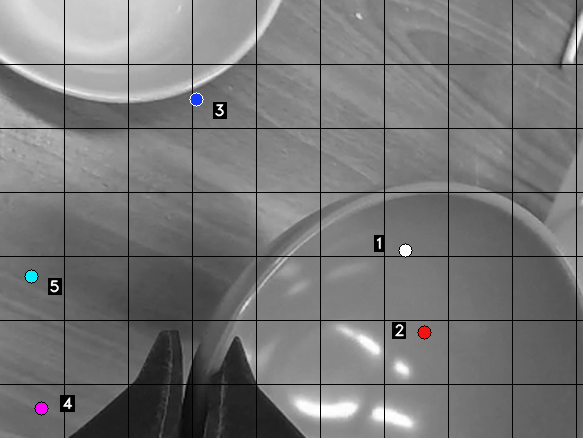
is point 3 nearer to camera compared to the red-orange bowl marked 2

no

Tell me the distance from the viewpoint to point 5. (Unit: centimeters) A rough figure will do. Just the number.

21

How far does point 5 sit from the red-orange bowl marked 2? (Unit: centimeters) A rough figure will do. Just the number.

14

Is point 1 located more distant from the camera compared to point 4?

no

